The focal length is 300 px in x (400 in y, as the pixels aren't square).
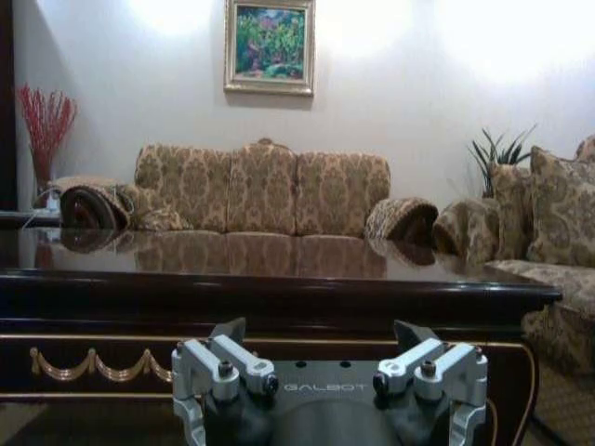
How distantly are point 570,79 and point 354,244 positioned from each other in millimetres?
2972

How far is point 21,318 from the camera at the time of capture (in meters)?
0.620

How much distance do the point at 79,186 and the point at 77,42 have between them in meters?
1.506

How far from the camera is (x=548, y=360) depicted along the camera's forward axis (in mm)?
1052

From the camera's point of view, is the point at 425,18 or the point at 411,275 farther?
the point at 425,18

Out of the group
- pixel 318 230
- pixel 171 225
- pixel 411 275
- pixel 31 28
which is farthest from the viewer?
pixel 31 28

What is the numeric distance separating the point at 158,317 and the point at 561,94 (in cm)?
364.9

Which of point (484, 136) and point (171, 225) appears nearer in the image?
point (171, 225)

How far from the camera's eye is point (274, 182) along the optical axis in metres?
2.443

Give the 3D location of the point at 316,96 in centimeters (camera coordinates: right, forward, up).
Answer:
(14.7, 275.2, 89.8)

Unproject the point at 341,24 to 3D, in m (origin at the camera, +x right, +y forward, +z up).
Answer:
(0.373, 2.727, 1.378)

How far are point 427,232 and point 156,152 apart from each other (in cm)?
206.9

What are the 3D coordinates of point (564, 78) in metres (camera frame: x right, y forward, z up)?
(2.459, 2.798, 1.040)

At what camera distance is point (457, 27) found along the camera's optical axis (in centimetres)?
275.5

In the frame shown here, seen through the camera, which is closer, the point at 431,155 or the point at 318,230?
the point at 318,230

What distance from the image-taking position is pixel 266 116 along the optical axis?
2.745 meters

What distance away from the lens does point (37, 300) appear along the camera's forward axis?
2.022 feet

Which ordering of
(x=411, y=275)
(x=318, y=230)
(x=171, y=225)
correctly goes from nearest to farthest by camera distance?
(x=411, y=275) → (x=171, y=225) → (x=318, y=230)

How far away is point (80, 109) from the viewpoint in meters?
2.685

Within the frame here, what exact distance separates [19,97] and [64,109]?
43.0 centimetres

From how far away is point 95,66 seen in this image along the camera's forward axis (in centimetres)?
267.9

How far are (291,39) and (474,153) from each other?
1.870m

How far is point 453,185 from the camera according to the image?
9.243 feet
